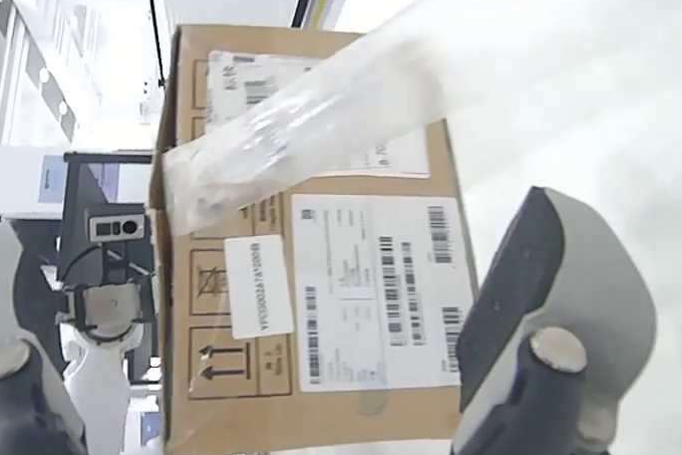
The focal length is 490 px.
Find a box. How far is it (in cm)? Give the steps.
Position in the image: (315, 323)
Endpoints: (156, 244), (463, 225)
Size in pixels = √((463 − 156)² + (244 − 225)²) = 308 px
Real size ≈ 16.9 cm
Distance = focal length × real size / size in pixels = 490 × 16.9 / 308 = 26.9 cm
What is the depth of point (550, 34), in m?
0.21
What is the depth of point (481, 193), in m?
0.27
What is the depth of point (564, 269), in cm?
7.9
